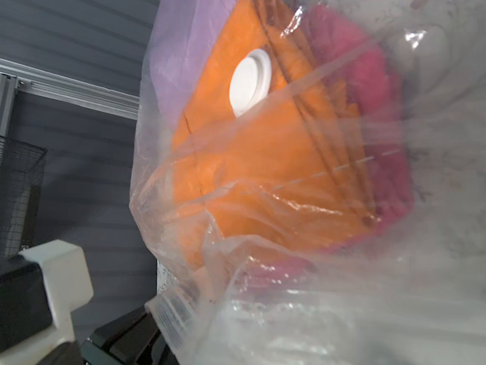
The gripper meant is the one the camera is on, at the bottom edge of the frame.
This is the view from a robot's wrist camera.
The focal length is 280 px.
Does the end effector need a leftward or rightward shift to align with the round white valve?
right
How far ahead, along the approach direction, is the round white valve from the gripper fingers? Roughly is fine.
7 inches
